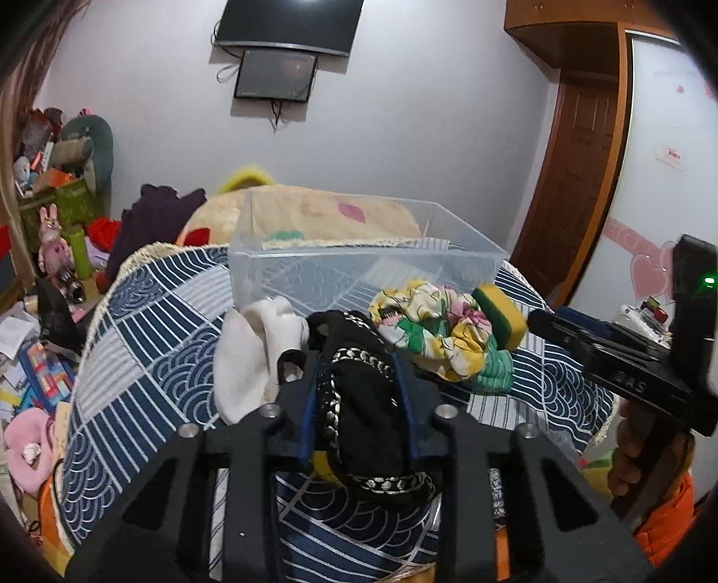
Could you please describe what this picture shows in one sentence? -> A gripper holds a black cloth item with chain-like trim over a table covered in a blue-and-white patterned cloth, with a clear plastic bin, a white cloth item, a colourful bunched fabric and a sponge nearby in a cluttered room.
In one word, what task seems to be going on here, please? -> Tidying
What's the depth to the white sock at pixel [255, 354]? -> roughly 5.7 in
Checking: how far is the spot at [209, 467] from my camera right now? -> roughly 2.3 in
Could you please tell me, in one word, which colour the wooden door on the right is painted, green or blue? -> Brown
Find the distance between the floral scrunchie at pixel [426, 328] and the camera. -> roughly 7.2 in
